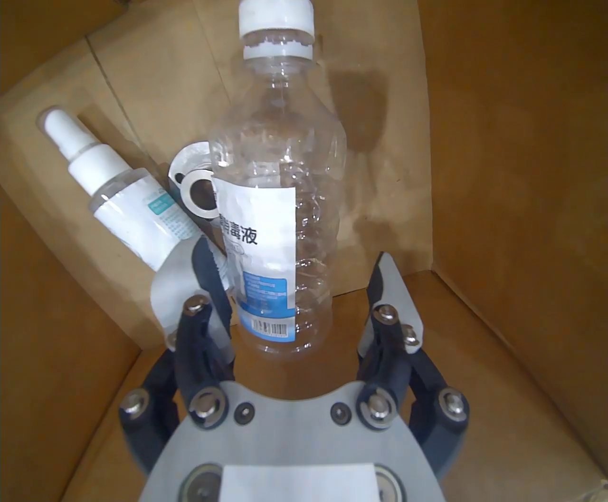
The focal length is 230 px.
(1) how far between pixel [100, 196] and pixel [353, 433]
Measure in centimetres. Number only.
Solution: 18.0
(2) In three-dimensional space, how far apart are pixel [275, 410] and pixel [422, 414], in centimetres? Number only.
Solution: 4.7
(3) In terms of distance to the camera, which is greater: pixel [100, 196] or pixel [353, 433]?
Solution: pixel [100, 196]
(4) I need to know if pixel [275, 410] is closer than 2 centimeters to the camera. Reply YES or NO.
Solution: NO
